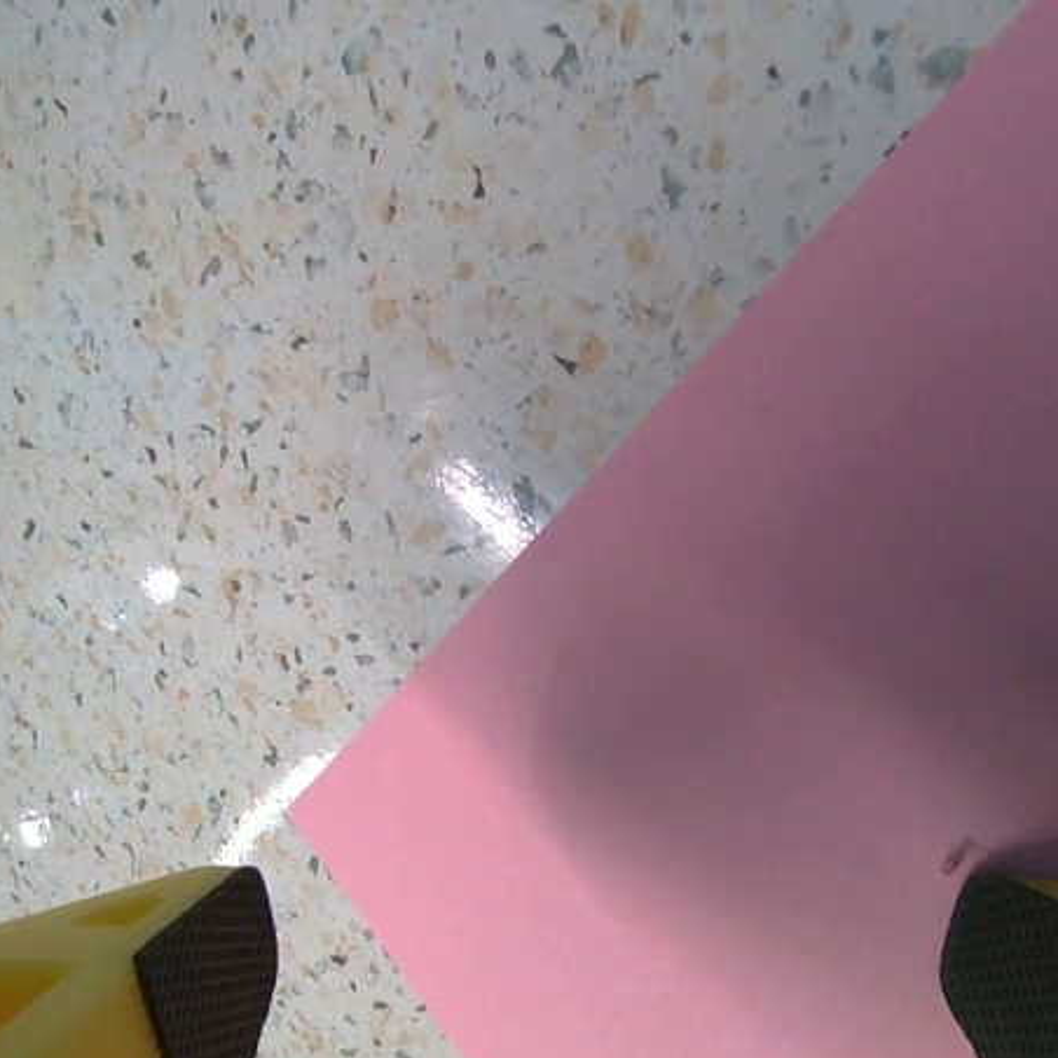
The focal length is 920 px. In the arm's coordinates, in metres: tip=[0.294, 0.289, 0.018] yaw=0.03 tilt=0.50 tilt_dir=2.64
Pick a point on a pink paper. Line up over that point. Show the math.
Pink paper: at (979, 551)
Where the gripper would land: (679, 851)
Offset right in the picture: about 0.030 m
Offset up in the picture: about 0.037 m
Picture right, in the arm's axes = (cos(yaw), sin(yaw)) = (cos(0.03), sin(0.03)) = (1.000, 0.030)
Picture up, in the arm's axes = (-sin(yaw), cos(yaw)) = (-0.030, 1.000)
Move = offset right * picture right + offset up * picture up = 0.030 * (1.000, 0.030) + 0.037 * (-0.030, 1.000) = (0.029, 0.038) m
Target = tip + move = (0.294, 0.289) + (0.029, 0.038) = (0.323, 0.327) m
Distance to move = sqrt(0.029^2 + 0.038^2) = 0.048 m
Lined up before moving (within 0.02 m)? 0.048 >= 0.02, so no
